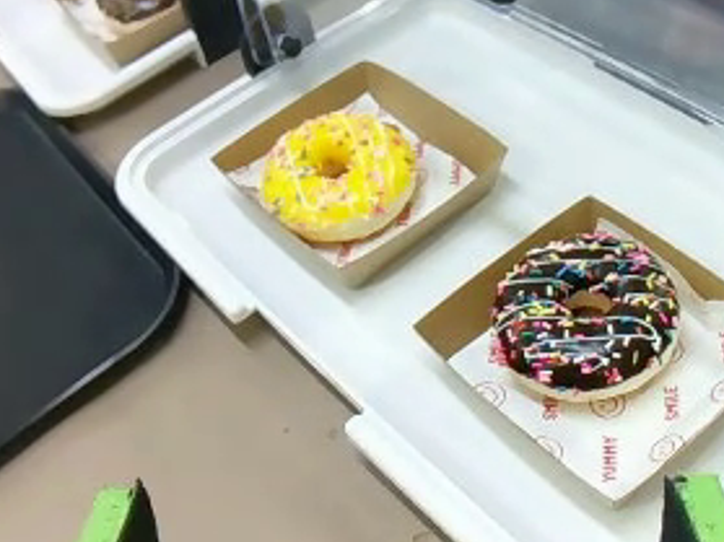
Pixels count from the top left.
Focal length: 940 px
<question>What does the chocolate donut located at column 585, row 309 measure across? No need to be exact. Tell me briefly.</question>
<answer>9 centimeters</answer>
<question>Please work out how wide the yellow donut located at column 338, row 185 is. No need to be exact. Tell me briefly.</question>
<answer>It measures about 9 centimeters.</answer>
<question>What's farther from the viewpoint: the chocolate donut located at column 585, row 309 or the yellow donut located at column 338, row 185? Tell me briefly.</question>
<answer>The yellow donut is the farther one.</answer>
